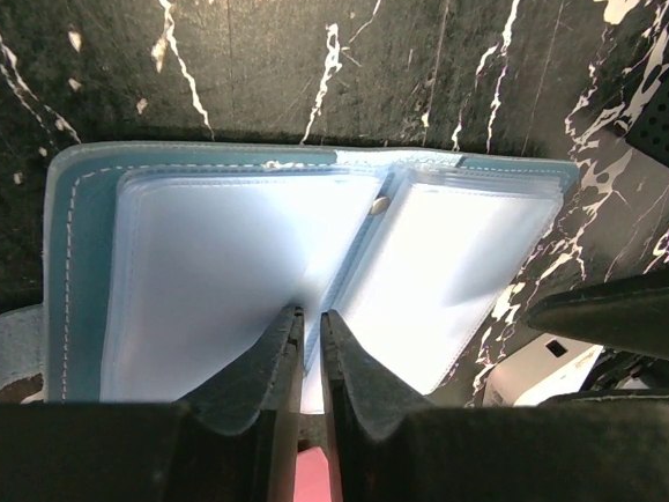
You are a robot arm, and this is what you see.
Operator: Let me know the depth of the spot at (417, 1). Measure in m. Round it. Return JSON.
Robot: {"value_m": 0.10}
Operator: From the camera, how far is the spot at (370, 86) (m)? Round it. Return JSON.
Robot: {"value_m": 0.11}
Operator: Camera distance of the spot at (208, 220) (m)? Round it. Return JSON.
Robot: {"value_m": 0.11}
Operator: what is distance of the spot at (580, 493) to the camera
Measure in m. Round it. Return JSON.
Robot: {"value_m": 0.03}
